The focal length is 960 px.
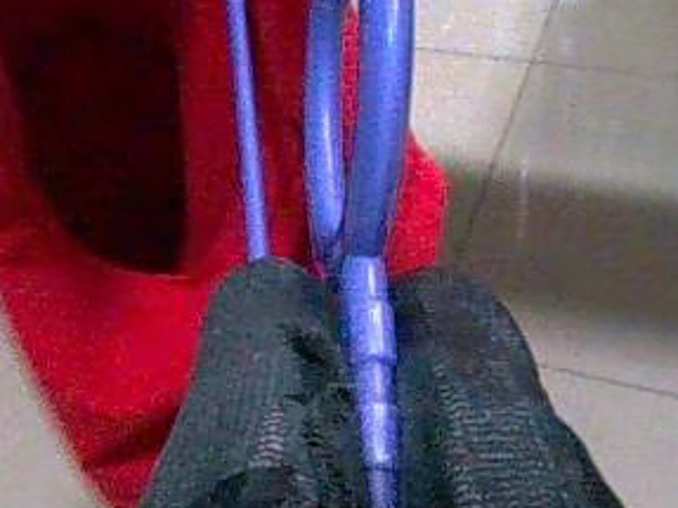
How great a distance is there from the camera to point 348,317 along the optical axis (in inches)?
3.22

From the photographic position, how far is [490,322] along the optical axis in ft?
0.263

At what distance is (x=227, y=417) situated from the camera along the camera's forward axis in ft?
0.217

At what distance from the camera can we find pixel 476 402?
70 mm

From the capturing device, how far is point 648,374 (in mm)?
1020

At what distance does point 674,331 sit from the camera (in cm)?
105.3

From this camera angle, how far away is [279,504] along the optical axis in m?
0.059

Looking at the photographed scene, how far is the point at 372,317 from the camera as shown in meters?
0.081

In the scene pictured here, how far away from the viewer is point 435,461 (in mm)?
67
